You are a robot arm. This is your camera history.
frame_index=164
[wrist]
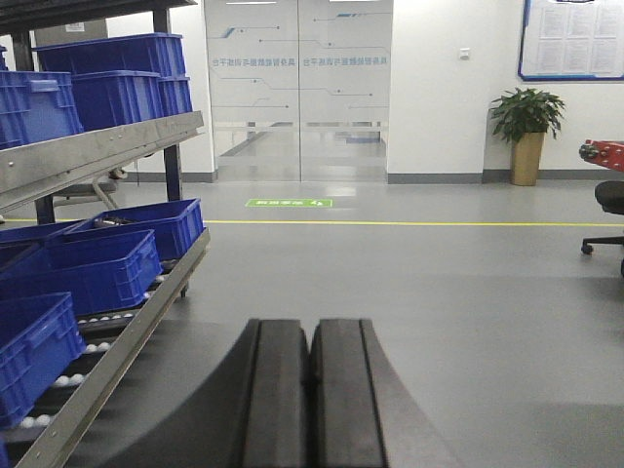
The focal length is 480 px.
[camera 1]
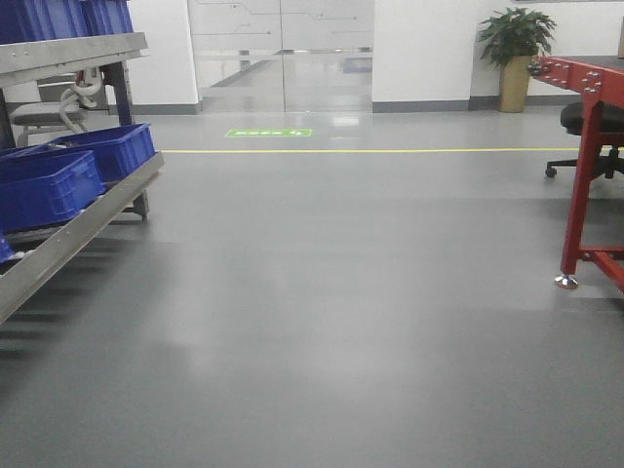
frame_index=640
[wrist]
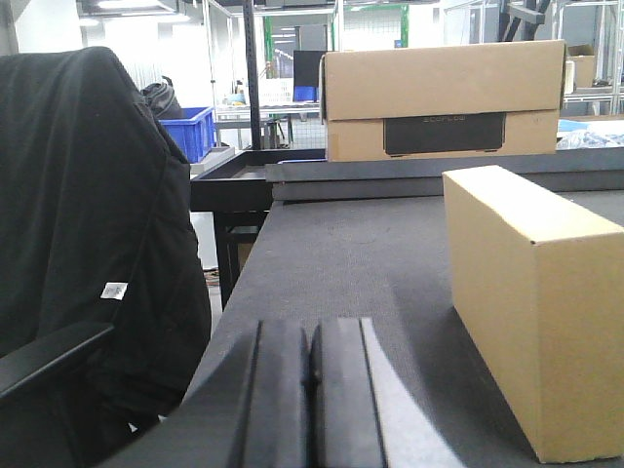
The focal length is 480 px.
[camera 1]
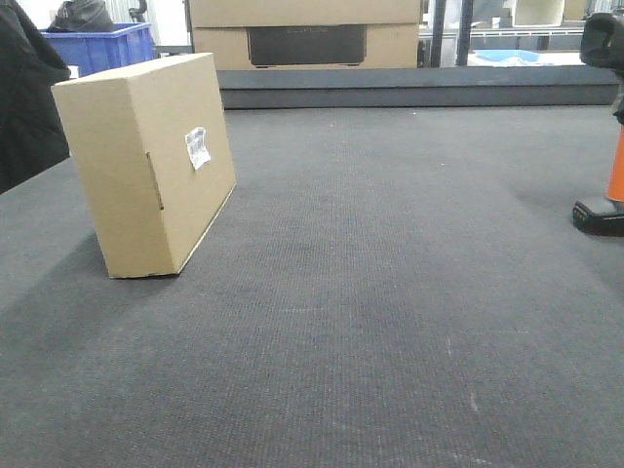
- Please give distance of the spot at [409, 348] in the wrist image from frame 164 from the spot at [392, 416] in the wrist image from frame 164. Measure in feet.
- 6.2 feet or so.
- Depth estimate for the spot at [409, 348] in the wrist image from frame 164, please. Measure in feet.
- Maybe 6.1 feet.
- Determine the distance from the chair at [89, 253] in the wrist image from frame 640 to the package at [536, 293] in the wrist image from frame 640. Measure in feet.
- Roughly 2.6 feet in a straight line.
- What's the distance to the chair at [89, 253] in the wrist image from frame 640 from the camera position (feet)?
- Its depth is about 2.8 feet.
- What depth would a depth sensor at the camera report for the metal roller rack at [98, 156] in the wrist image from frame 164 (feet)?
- Somewhere near 3.8 feet.
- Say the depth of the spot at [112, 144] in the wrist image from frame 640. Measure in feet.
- Roughly 2.9 feet from the viewpoint.
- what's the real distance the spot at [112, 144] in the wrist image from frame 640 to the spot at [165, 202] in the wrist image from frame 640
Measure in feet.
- Around 0.5 feet.
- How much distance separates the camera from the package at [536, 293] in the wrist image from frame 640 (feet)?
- About 0.9 feet from the camera.
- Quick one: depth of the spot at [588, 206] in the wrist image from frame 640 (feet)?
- It's 2.9 feet away.
